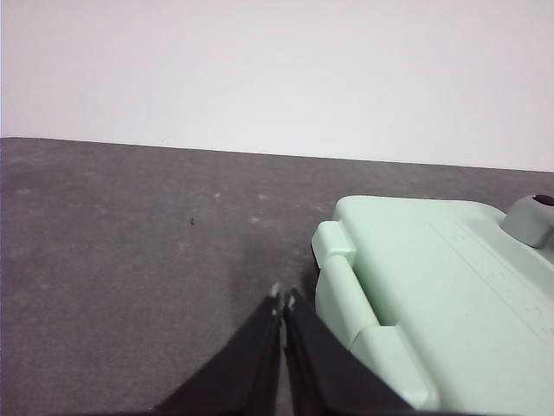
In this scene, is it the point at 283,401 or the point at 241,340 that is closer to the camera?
the point at 241,340

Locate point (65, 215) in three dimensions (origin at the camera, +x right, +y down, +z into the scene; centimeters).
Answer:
(-24.8, 0.8, 44.9)

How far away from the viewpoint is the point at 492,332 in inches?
8.36

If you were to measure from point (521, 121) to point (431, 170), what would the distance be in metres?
0.215

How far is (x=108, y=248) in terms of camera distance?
0.399 meters

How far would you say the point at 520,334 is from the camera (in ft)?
0.698

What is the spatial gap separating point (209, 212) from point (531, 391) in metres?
0.386

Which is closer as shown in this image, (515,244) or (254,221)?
(515,244)

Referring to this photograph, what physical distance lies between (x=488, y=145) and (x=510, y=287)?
0.638 meters

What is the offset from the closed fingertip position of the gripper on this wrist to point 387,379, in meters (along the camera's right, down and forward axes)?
(0.049, 0.053, 0.068)

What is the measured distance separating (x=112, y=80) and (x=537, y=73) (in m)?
0.769

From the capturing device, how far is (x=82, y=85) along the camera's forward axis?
0.645m

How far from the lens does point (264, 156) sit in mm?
726

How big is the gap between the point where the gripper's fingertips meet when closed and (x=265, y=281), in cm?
26.1

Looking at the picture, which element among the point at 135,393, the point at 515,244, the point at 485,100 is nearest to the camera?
the point at 135,393

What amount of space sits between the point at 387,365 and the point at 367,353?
0.014 meters

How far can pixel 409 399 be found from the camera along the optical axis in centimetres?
18.2

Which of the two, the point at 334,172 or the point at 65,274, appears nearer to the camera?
the point at 65,274

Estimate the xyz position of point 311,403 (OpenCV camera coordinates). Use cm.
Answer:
(0.5, 3.7, 7.4)

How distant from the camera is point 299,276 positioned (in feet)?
1.294

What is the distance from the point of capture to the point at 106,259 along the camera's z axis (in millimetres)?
382

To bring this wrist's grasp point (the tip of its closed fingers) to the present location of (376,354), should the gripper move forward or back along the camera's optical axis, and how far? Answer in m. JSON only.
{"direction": "forward", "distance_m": 0.082}

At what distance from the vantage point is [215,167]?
644 mm

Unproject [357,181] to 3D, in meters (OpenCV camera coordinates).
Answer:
(0.125, -0.045, 0.660)

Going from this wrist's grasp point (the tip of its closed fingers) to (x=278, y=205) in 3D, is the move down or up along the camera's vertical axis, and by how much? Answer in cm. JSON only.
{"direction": "up", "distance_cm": 3.3}

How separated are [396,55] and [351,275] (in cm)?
54.8

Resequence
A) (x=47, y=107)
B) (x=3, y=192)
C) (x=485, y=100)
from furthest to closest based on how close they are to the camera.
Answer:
(x=485, y=100) → (x=47, y=107) → (x=3, y=192)
